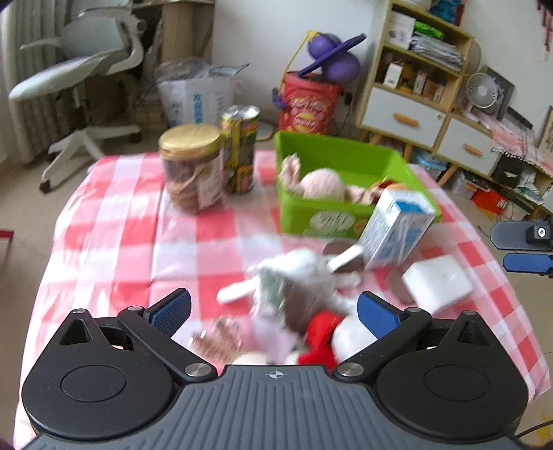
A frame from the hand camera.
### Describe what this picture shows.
A black gripper reaches over a table with a pink-and-white checked cloth holding plush toys, a green bin, a jar and a can, with a desk chair and shelves in the background.

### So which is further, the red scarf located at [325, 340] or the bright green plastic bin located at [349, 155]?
The bright green plastic bin.

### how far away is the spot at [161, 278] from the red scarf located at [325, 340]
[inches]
Roughly 7.8 inches.

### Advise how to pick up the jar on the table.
Grip it around its sides with steady, moderate pressure and keep it upright.

